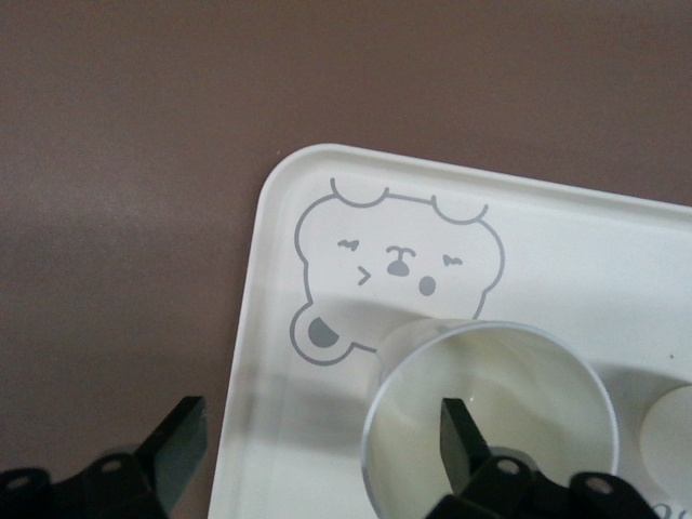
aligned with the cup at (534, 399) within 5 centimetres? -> No
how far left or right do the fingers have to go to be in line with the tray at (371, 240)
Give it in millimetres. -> 21 millimetres right
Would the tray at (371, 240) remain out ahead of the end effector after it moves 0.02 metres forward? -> Yes
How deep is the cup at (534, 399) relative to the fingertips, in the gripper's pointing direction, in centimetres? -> Around 2.1 centimetres
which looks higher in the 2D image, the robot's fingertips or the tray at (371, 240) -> The tray at (371, 240)
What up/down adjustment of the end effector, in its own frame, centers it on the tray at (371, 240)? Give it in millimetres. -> 70 millimetres up
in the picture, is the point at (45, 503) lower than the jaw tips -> Yes
